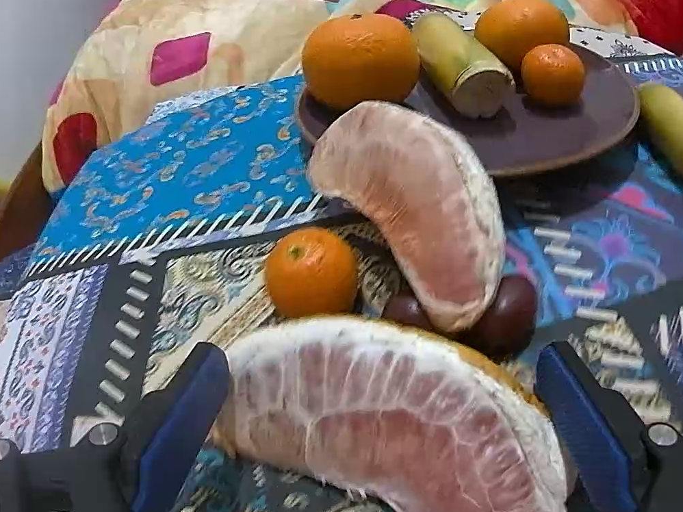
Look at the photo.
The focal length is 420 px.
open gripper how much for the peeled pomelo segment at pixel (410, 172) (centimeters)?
4.0cm

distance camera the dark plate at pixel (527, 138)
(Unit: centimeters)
19.9cm

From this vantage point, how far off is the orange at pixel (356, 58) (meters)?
0.199m

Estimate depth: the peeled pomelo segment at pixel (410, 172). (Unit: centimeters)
13.9cm

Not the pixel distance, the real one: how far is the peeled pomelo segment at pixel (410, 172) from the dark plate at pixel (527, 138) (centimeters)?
9.1cm

